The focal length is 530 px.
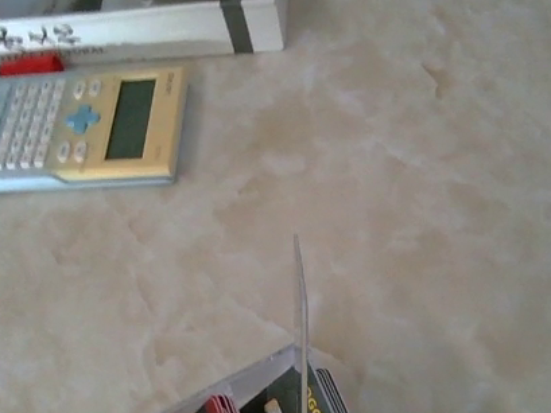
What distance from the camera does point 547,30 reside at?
323 mm

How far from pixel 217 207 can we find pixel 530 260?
165 millimetres

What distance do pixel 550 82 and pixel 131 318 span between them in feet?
0.88

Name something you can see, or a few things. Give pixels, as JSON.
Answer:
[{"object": "grey credit card", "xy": [305, 385]}]

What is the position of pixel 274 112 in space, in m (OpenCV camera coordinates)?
(-0.001, -0.056, 0.324)

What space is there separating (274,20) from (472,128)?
0.13 metres

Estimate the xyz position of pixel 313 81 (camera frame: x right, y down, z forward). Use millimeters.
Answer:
(23, -76, 331)

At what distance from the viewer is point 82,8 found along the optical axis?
337mm

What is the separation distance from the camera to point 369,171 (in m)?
0.29

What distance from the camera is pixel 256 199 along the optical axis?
29.6 centimetres

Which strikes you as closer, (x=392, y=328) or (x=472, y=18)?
(x=392, y=328)

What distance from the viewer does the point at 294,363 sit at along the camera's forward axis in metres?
0.18

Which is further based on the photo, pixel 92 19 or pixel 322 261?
pixel 92 19

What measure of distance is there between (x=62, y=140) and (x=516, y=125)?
0.849 ft

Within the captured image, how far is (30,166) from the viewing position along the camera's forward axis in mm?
312

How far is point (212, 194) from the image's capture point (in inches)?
11.89

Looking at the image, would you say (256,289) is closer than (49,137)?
Yes

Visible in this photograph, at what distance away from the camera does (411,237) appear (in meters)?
0.27
